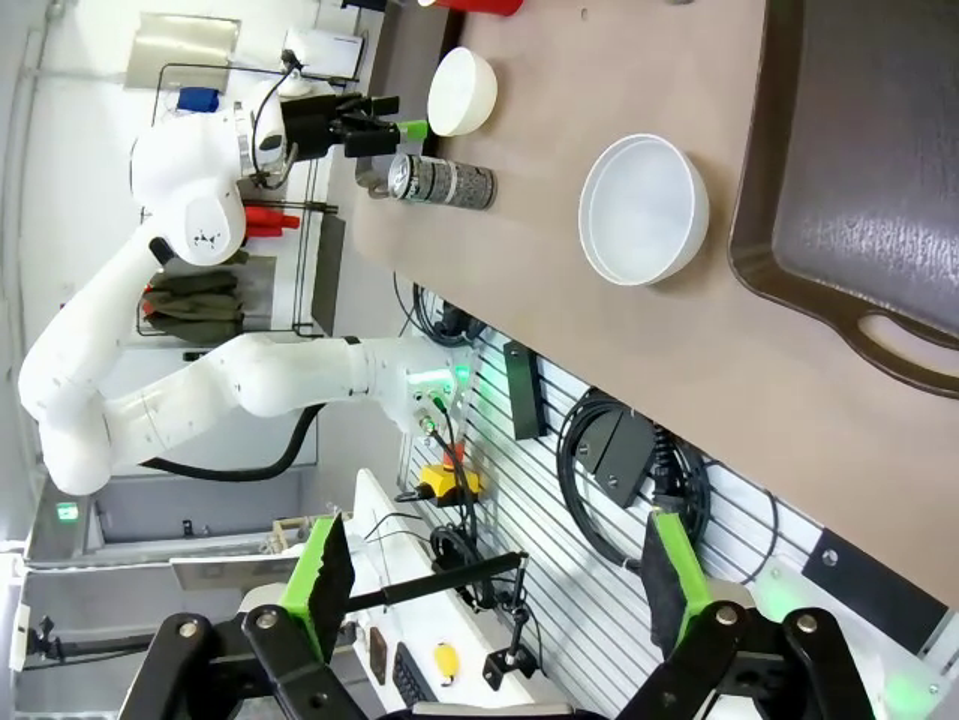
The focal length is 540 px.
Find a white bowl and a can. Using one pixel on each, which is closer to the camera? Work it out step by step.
White bowl: at (645, 201), depth: about 41.9 cm
Can: at (435, 180), depth: about 57.4 cm
Comparison: 41.9 < 57.4
Closer: white bowl
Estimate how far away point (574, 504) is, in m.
0.713
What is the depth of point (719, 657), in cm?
7.6
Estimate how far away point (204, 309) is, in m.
3.548
